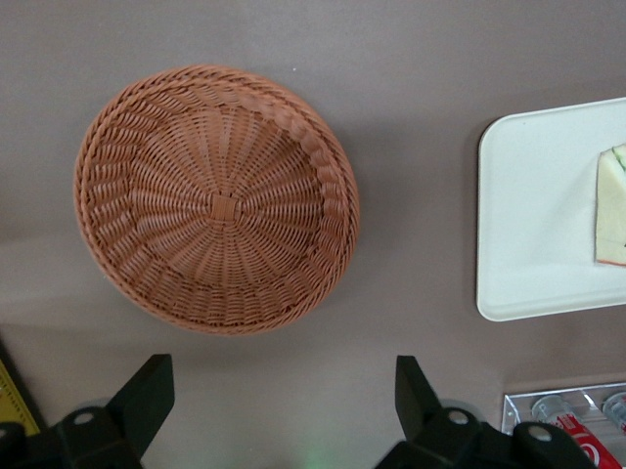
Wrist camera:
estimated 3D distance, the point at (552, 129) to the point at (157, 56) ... 42.7 cm
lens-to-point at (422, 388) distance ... 12.0 cm
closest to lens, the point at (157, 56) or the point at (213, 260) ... the point at (157, 56)
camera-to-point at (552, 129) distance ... 41.5 cm
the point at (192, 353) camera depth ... 52.9 cm
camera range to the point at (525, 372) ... 55.4 cm
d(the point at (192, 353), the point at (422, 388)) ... 47.2 cm
